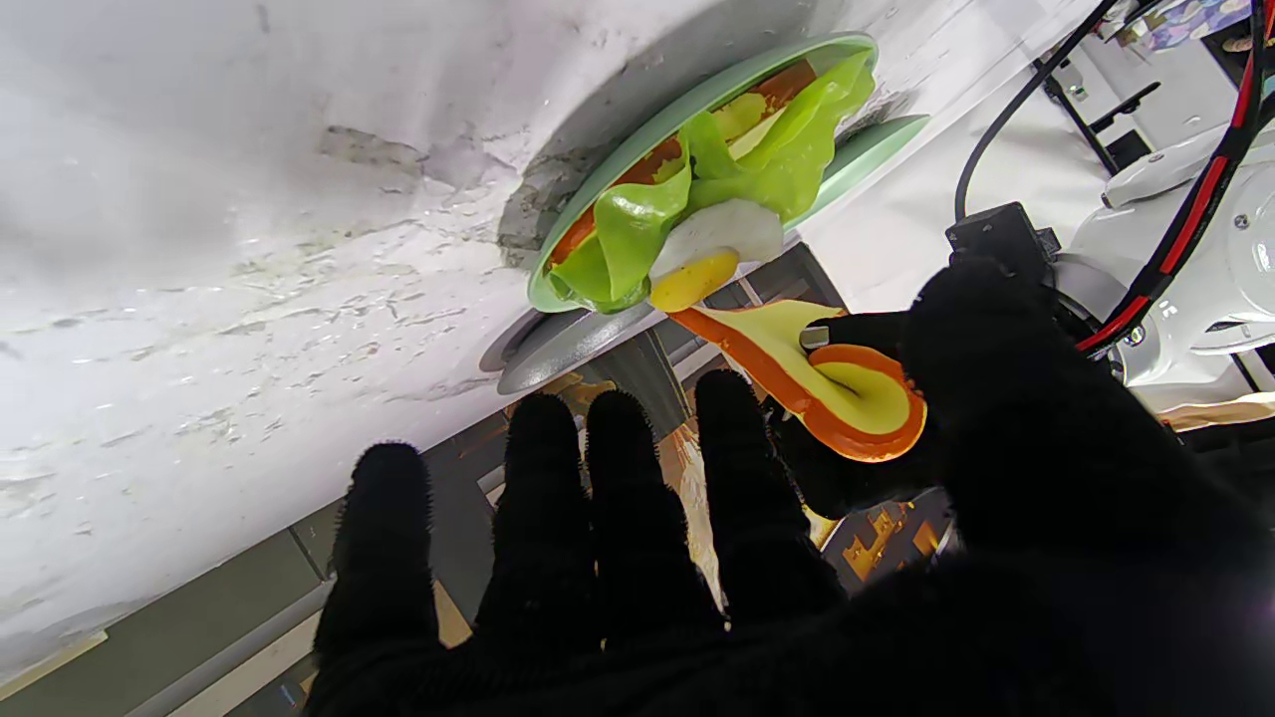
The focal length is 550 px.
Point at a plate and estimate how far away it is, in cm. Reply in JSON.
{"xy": [741, 76], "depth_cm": 17.1}
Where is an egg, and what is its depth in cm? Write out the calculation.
Location: (728, 235)
Edge pixels: (651, 283), (774, 212)
Size in the image = sqrt((774 - 651)^2 + (283 - 212)^2) = 142 px
True size: about 6.0 cm
Distance = focal length * true size / size in the image = 550 * 6.0 / 142 = 23.2 cm
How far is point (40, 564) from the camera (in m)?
0.220
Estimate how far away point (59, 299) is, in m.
0.106
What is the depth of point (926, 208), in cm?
179.4
